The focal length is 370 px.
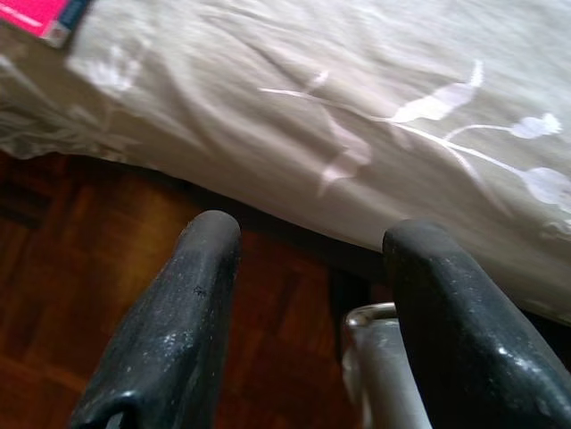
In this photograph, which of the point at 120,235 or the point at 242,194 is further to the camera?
the point at 120,235

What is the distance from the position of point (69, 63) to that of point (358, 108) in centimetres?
22.9

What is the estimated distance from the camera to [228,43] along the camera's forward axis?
264 mm

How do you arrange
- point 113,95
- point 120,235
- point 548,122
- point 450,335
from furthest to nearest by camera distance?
point 120,235, point 113,95, point 548,122, point 450,335

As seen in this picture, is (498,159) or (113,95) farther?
(113,95)

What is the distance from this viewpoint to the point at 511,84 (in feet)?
0.785

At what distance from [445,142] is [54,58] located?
305 millimetres

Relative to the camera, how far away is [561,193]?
9.05 inches

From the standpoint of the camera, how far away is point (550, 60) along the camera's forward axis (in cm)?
23.9

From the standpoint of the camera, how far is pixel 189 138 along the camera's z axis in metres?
0.283

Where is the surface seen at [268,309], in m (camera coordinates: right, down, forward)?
(-0.034, 0.191, 0.710)

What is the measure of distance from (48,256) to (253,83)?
0.816 meters

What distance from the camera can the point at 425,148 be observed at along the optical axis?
0.243 metres

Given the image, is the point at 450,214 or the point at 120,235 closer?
the point at 450,214

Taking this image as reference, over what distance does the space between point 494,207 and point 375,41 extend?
0.469 ft

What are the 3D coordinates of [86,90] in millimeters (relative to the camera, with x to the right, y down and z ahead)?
(-160, -99, 287)

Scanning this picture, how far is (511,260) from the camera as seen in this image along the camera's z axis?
0.257 m

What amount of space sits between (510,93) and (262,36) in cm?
17.8

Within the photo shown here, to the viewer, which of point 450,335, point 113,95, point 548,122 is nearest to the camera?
point 450,335

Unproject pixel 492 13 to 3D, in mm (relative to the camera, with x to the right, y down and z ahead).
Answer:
(145, -140, 248)

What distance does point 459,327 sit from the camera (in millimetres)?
62

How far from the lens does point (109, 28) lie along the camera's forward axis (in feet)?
0.904
